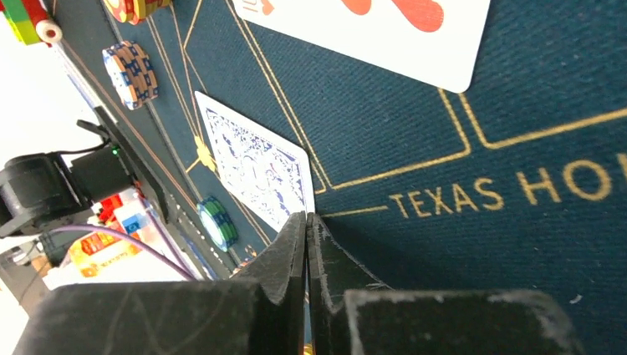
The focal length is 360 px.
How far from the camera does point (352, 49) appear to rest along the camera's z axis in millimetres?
93

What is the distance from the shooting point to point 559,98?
0.204ft

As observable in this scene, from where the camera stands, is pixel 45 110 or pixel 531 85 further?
pixel 45 110

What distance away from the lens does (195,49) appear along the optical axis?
0.17 meters

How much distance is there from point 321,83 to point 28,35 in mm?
545

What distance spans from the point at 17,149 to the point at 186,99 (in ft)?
2.19

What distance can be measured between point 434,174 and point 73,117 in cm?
80.4

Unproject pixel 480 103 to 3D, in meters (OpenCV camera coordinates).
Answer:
(0.034, -0.015, 0.073)

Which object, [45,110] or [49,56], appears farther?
[45,110]

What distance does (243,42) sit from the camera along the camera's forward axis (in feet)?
0.43

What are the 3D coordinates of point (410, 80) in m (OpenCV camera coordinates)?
(0.022, -0.022, 0.084)

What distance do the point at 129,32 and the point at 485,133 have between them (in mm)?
239

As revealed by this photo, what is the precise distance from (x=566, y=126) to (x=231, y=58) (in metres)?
0.12

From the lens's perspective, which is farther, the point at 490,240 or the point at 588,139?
the point at 490,240

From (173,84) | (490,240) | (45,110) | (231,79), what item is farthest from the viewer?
(45,110)

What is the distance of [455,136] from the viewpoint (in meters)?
0.08

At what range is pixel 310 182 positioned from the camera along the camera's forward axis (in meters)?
0.14

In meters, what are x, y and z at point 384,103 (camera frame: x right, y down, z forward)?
(0.018, -0.019, 0.093)

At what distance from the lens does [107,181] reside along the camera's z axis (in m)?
0.46

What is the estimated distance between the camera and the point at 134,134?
411 mm

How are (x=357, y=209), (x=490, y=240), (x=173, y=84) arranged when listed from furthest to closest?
1. (x=173, y=84)
2. (x=357, y=209)
3. (x=490, y=240)

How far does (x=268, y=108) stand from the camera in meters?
0.14
